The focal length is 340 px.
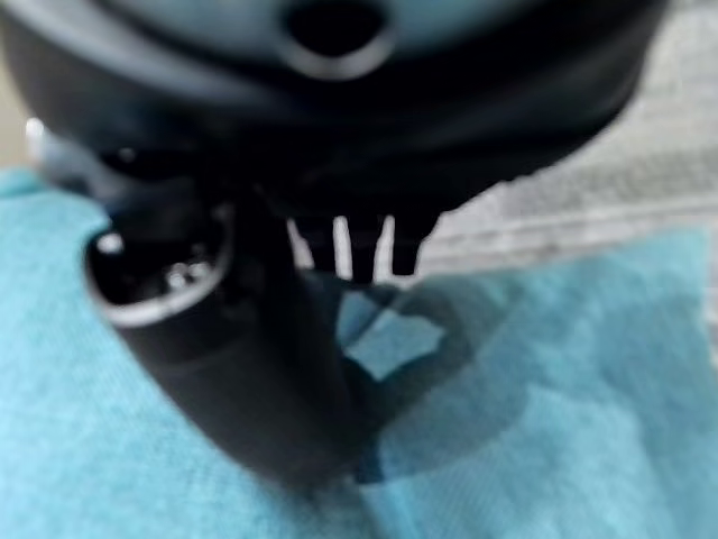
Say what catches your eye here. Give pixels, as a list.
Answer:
- cushion (561, 393)

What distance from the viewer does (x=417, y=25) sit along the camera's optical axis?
0.136 ft

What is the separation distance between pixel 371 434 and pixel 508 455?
0.159ft

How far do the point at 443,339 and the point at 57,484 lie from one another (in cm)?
12.5

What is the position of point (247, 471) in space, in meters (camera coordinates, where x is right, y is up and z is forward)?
(-0.028, -0.048, 0.085)

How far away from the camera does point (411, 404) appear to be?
11.3 cm

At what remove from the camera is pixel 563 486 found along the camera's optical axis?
0.109 m

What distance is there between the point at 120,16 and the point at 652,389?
0.533ft

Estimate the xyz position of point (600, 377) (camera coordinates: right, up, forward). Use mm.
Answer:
(88, -35, 122)

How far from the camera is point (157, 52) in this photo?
4.5 cm

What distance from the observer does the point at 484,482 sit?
4.33 inches

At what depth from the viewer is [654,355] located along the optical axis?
118 millimetres

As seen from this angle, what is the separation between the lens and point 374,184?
6.4 centimetres

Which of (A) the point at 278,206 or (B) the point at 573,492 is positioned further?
(B) the point at 573,492

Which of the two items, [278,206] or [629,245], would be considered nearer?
[278,206]

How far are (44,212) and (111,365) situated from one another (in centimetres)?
8.6

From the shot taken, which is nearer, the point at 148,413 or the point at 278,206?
the point at 278,206

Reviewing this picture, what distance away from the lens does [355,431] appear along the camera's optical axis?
96 millimetres
